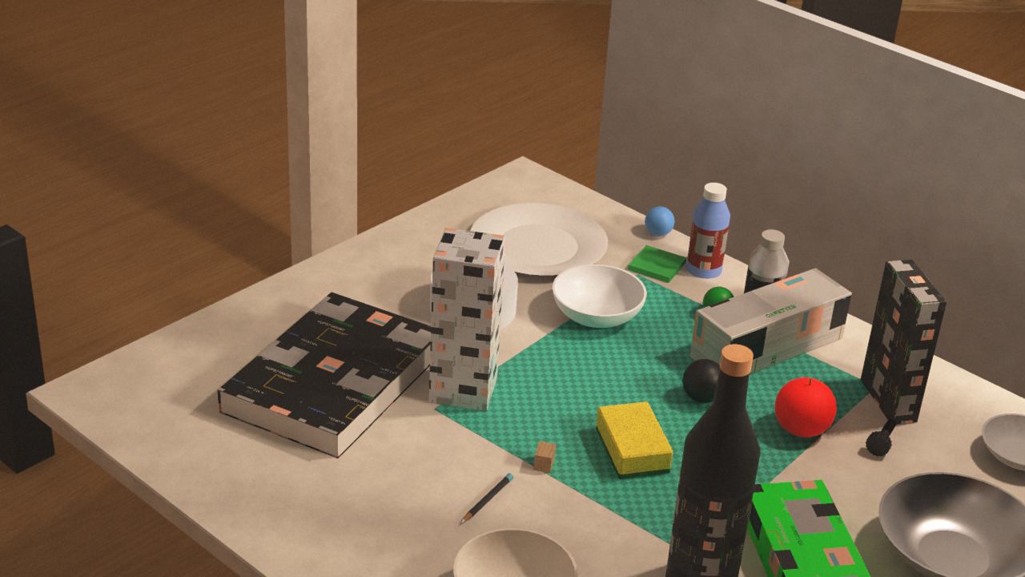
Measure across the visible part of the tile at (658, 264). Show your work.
True size: about 6.2 cm
Opposite edges: (636, 257), (678, 270)
Size in pixels = sqrt((678 - 636)^2 + (270 - 257)^2) = 44 px
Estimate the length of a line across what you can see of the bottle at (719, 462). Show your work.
True size: about 7.4 cm
Opposite edges: (682, 457), (756, 468)
Size in pixels = sqrt((756 - 682)^2 + (468 - 457)^2) = 75 px
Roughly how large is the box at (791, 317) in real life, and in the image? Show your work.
True size: about 22.4 cm
Opposite edges: (690, 353), (850, 296)
Size in pixels = sqrt((850 - 690)^2 + (353 - 296)^2) = 170 px
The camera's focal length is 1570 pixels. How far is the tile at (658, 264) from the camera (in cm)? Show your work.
Depth = focal length * true size / size in pixels = 1570 * 6.2 / 44 = 221.2 cm
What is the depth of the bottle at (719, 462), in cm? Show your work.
Depth = focal length * true size / size in pixels = 1570 * 7.4 / 75 = 154.9 cm
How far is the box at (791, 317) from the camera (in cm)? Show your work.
Depth = focal length * true size / size in pixels = 1570 * 22.4 / 170 = 206.9 cm
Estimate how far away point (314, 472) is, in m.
1.792
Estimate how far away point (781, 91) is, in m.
2.321
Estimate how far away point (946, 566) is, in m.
1.710
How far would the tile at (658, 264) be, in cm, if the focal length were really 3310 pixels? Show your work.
Depth = focal length * true size / size in pixels = 3310 * 6.2 / 44 = 466.4 cm
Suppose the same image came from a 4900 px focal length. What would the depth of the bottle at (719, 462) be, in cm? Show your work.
Depth = focal length * true size / size in pixels = 4900 * 7.4 / 75 = 483.5 cm
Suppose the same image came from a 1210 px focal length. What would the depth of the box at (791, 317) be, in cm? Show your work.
Depth = focal length * true size / size in pixels = 1210 * 22.4 / 170 = 159.4 cm
